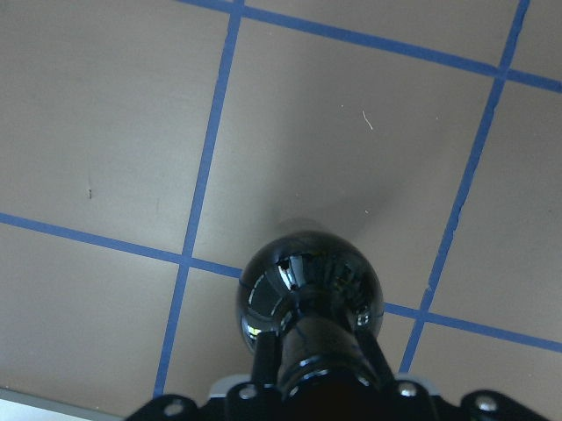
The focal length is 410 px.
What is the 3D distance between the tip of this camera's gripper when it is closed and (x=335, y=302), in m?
0.024

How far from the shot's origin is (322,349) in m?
0.117

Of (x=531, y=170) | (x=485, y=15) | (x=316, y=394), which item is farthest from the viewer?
(x=531, y=170)

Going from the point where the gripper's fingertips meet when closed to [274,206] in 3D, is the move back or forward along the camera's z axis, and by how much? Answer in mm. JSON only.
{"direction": "forward", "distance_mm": 228}

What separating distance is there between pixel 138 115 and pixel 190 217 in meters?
0.106

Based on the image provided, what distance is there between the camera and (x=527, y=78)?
361 mm

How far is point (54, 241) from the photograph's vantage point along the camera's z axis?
1.320 ft

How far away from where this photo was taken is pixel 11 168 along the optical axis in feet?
1.278

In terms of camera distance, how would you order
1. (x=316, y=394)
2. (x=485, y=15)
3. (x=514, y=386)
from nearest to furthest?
(x=316, y=394) → (x=485, y=15) → (x=514, y=386)

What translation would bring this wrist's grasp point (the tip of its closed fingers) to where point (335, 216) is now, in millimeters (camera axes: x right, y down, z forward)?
(37, -52, 229)

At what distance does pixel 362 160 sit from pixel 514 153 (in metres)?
0.139

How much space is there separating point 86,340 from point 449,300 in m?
0.372

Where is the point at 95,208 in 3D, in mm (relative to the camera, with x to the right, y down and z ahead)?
(-184, -1, 394)

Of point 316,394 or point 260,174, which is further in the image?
point 260,174

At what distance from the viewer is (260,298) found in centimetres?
18.5

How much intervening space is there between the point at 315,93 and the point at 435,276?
211 millimetres

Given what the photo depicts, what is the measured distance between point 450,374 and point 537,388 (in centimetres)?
9.2

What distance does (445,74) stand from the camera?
36.2 cm

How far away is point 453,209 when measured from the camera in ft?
1.261

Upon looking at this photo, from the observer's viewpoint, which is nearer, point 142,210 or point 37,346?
point 142,210

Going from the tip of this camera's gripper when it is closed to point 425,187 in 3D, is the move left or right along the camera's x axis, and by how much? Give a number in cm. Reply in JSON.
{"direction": "right", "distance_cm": 12.0}

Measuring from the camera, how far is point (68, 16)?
36.2 centimetres

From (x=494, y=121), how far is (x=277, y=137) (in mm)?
198

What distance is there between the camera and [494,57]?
35.8 centimetres

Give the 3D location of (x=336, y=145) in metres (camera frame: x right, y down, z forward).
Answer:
(0.048, -0.060, 0.376)

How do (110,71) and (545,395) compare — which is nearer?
(110,71)

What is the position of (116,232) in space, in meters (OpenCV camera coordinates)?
(-0.165, 0.023, 0.399)
